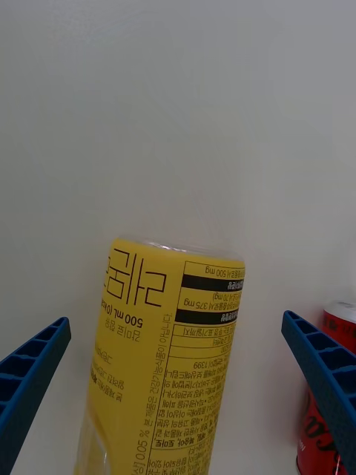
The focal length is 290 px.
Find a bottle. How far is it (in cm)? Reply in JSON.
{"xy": [170, 371], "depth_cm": 10.9}
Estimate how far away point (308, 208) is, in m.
0.187
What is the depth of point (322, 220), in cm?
18.9
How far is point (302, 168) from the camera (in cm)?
18.4
